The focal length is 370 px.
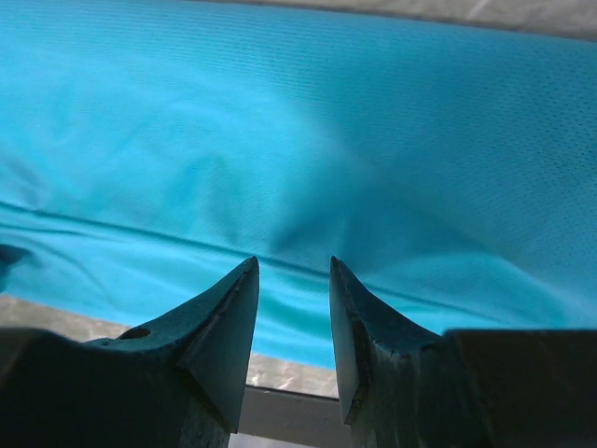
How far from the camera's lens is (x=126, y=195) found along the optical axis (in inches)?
6.66

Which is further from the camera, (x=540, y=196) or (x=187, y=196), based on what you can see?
(x=187, y=196)

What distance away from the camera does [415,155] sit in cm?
12.1

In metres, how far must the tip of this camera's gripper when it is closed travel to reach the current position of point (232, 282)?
0.04

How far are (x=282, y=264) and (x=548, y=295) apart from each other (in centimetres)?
11.0

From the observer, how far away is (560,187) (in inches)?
4.57

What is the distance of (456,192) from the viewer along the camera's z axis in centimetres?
12.5

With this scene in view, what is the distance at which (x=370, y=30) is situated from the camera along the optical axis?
10.4cm

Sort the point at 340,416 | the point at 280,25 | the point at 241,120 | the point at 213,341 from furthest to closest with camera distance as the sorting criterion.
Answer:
the point at 340,416, the point at 241,120, the point at 280,25, the point at 213,341

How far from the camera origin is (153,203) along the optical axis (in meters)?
0.17

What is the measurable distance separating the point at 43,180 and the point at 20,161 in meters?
0.01

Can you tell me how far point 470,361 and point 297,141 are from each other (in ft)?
0.35

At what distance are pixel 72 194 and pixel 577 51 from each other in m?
0.21

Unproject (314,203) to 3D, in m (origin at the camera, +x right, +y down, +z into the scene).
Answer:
(0.004, -0.007, 0.146)

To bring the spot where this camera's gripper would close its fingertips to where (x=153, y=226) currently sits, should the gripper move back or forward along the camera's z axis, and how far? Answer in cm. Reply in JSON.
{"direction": "forward", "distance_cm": 2.8}

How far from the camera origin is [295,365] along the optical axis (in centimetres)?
27.0

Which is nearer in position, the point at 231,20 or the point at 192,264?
the point at 231,20

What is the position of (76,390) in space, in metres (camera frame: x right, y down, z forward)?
(-0.025, 0.019, 0.040)

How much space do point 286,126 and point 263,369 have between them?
0.720 ft

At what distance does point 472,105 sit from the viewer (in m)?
0.11

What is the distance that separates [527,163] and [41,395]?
129 mm

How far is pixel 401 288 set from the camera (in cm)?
15.9

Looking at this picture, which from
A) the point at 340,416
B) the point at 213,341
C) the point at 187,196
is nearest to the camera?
the point at 213,341

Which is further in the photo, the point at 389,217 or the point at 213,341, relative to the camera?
the point at 389,217

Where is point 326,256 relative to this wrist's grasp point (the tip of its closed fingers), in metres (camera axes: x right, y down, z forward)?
(0.015, -0.004, 0.012)

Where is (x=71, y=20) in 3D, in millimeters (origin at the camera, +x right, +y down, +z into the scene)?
(-77, -66, 119)

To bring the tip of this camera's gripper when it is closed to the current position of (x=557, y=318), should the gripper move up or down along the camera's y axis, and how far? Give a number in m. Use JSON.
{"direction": "down", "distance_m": 0.021}
